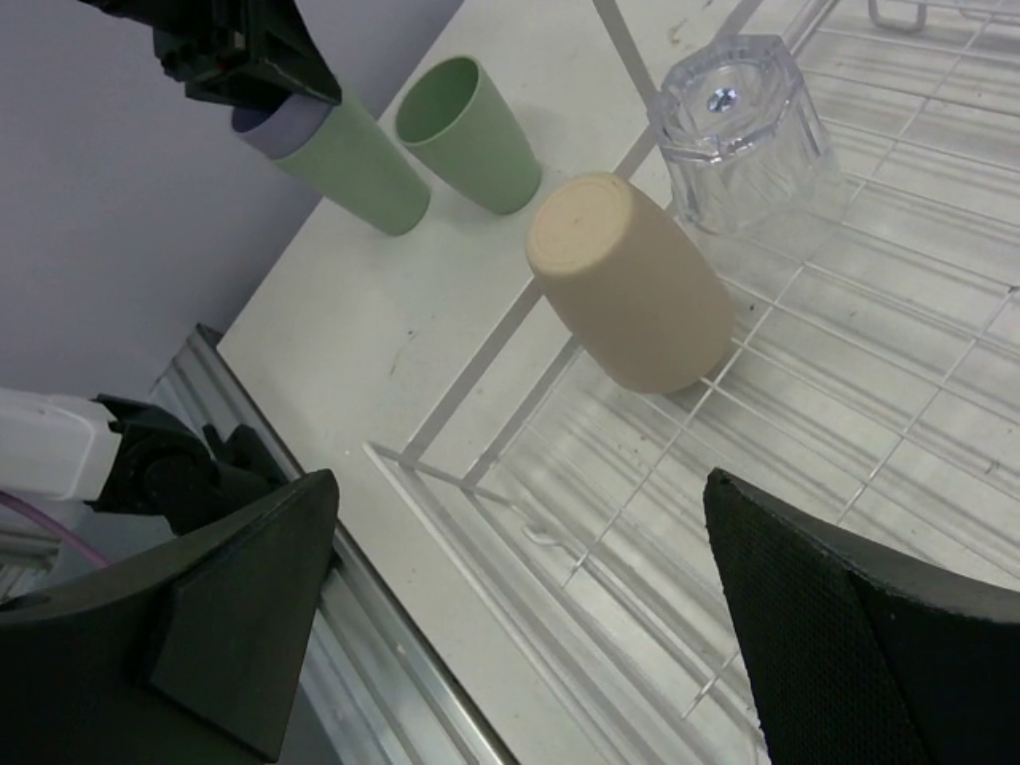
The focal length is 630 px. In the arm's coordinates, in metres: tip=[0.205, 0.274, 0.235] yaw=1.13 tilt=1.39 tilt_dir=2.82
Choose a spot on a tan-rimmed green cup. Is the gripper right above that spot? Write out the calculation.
Tan-rimmed green cup: at (458, 126)
Where the gripper would land: (750, 597)
Error right in the image ≈ -0.117 m
Error up in the image ≈ 0.299 m
Image right, in the arm's axes = (cos(yaw), sin(yaw)) = (cos(1.13), sin(1.13)) = (0.427, 0.904)
Image up, in the arm's axes = (-sin(yaw), cos(yaw)) = (-0.904, 0.427)
Move = error right · image right + error up · image up = -0.117 · (0.427, 0.904) + 0.299 · (-0.904, 0.427) = (-0.320, 0.022) m
Goal = tip + move = (0.205, 0.274) + (-0.320, 0.022) = (-0.115, 0.296) m
Distance to move = √((-0.320)² + 0.022²) = 0.321 m
Lined up (within 0.02 m)? 0.321 ≥ 0.02, so no
